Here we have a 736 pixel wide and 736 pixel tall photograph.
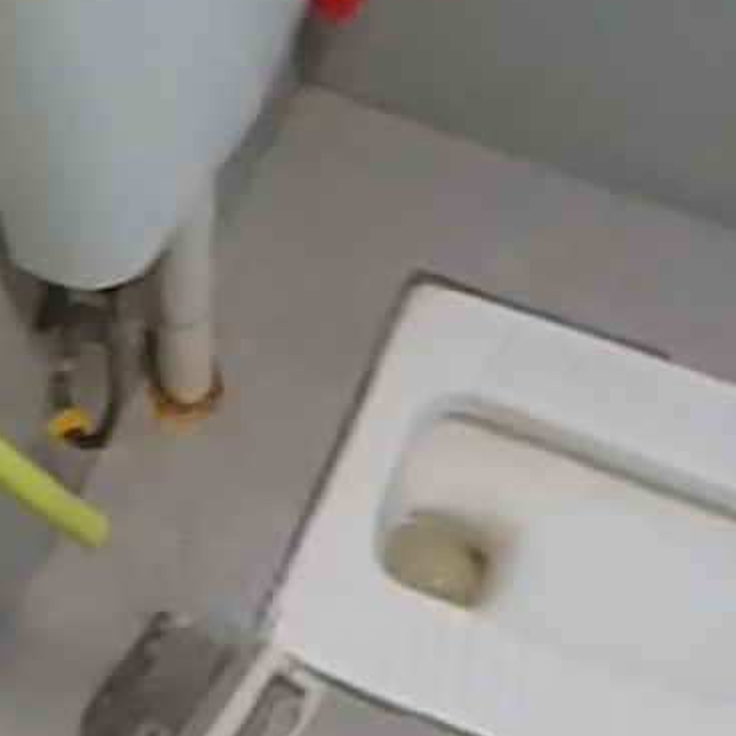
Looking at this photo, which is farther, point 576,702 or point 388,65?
point 388,65

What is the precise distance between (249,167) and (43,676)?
22.16 inches

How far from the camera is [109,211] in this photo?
3.356ft

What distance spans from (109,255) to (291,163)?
50.7 cm

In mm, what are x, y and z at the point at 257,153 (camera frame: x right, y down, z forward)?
(-114, -222, 1539)

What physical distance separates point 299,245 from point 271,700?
2.210 ft

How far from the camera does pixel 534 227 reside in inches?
61.11

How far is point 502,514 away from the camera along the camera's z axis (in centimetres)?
148.3

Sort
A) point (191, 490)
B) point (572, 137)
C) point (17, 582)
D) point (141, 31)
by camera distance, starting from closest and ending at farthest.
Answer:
point (141, 31) → point (17, 582) → point (191, 490) → point (572, 137)

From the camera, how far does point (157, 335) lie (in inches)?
51.94

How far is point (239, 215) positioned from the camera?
1.516 m

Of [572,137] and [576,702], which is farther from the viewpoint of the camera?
[572,137]

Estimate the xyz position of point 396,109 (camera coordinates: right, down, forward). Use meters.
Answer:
(0.029, -0.272, 1.571)

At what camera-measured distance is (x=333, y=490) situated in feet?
4.660

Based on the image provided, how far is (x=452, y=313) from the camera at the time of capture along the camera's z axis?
1.509 metres

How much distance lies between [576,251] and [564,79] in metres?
0.177

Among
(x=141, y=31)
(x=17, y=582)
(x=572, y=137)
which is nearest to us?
(x=141, y=31)

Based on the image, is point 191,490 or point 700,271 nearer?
point 191,490

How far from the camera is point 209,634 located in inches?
41.60

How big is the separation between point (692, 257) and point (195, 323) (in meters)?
0.521

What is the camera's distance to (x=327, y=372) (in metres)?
1.478

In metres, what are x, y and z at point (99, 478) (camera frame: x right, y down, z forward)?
(-0.245, 0.100, 1.361)

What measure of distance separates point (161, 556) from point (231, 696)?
0.395m
